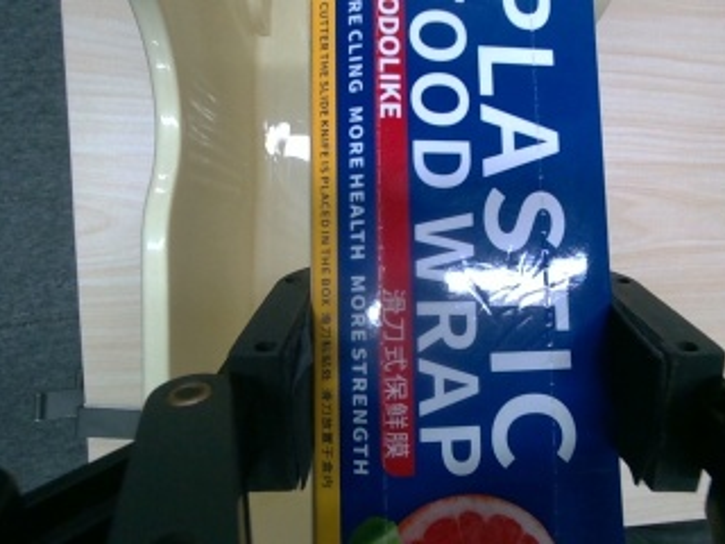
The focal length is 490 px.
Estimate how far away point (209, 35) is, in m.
0.23
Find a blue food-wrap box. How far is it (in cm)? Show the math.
Position in the image: (467, 459)
Edge pixels: (314, 272), (609, 271)
Size in pixels = √((609 - 314)² + (272 - 271)²) = 295 px
Physical size ≈ 5.7 cm
Distance from the camera = focal length × physical size / size in pixels = 490 × 5.7 / 295 = 9.5 cm
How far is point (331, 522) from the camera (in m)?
0.09
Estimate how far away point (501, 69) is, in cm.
9.9
